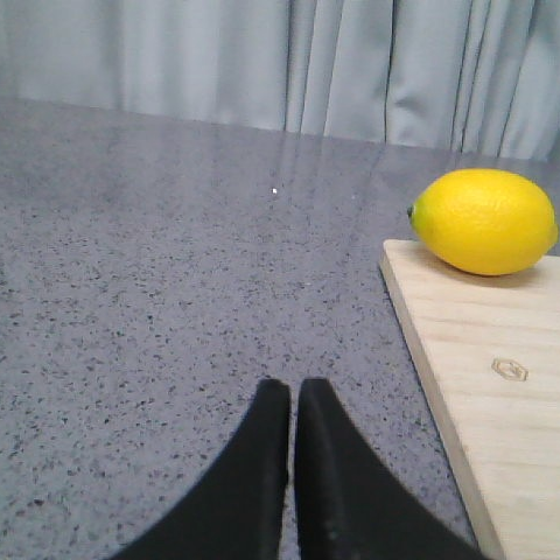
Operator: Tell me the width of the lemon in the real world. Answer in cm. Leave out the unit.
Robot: 8.5
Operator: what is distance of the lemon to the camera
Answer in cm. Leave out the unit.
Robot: 33.3
